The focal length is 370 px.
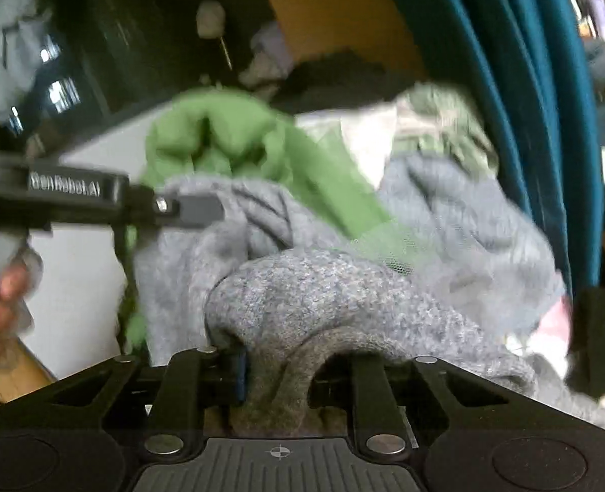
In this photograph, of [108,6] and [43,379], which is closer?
[43,379]

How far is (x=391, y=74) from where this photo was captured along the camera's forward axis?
380 mm

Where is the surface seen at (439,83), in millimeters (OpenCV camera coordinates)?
(151, -174, 367)

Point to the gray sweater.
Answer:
[344,291]

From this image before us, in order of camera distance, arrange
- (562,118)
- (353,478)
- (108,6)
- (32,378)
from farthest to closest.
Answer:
(108,6) > (32,378) > (562,118) > (353,478)

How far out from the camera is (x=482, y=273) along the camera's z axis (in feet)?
0.921

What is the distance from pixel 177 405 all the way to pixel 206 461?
1.7 cm

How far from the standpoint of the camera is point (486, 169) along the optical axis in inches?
13.42

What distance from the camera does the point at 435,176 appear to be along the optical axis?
0.322m

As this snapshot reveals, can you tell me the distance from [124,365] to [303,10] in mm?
582

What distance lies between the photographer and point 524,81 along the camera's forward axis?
0.281m

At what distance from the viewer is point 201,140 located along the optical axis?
0.937 ft

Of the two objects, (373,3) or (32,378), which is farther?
(32,378)

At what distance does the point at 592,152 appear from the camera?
313mm

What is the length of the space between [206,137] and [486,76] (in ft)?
0.852

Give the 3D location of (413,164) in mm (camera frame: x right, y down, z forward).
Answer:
(102, -74, 334)

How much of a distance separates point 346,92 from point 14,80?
50.12 inches

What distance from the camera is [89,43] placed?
1.575 m
